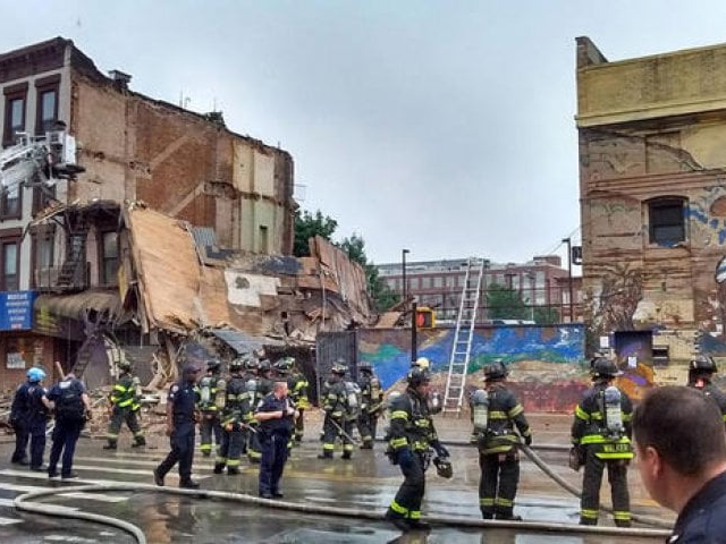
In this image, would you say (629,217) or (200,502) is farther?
(629,217)

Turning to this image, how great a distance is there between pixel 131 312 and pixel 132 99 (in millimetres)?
11556

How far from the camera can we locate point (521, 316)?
7696 centimetres

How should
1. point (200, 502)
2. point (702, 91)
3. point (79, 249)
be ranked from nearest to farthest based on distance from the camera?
point (200, 502) → point (702, 91) → point (79, 249)

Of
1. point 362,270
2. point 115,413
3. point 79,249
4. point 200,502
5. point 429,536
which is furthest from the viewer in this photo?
point 362,270

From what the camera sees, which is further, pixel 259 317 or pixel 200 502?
pixel 259 317

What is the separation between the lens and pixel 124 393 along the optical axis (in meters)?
17.5

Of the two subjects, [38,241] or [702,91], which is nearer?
[702,91]

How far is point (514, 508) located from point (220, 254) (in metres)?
21.8

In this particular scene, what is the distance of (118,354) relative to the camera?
2741 cm

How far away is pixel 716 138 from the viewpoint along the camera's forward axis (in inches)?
888

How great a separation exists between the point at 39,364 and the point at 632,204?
2160 cm

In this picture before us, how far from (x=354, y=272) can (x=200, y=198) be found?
7.64 meters

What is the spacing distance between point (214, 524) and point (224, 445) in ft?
14.8

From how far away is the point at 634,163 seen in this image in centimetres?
2353

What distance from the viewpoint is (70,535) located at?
28.8 feet

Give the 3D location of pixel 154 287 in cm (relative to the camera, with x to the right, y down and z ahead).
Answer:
(-671, 49, 2680)

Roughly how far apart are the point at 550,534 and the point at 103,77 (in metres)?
29.6

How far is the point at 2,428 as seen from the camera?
22.9 meters

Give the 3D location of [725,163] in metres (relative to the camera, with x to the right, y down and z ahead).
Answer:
(9.72, -2.90, 22.33)

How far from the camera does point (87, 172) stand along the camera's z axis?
32235mm

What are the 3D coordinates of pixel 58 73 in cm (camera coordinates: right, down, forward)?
(-1168, -763, 3189)

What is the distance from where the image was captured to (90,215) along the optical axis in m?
29.6
